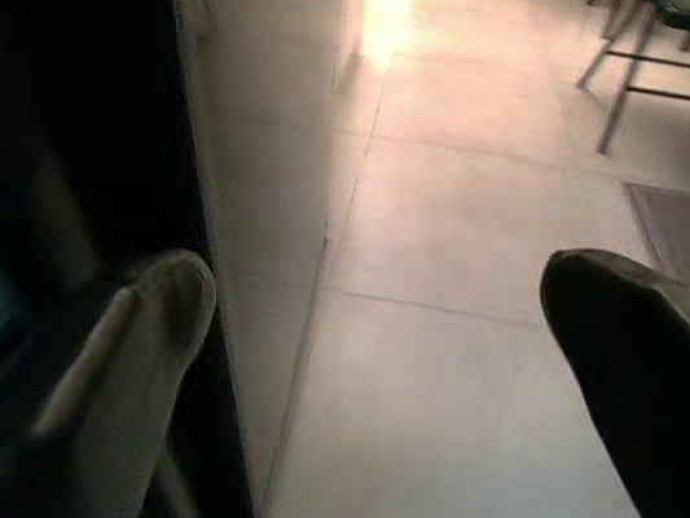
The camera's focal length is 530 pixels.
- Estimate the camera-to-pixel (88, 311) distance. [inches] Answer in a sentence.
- The depth of pixel (88, 311) is 2.9 in.
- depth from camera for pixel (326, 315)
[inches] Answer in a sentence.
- The estimated depth of pixel (326, 315) from the camera is 38.9 in.
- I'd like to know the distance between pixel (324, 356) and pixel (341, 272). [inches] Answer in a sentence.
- Measured point to point, pixel (324, 356) and pixel (341, 272) are 7.6 in apart.
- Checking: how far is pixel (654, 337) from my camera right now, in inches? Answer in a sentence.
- The camera is separated from pixel (654, 337) by 2.8 in.
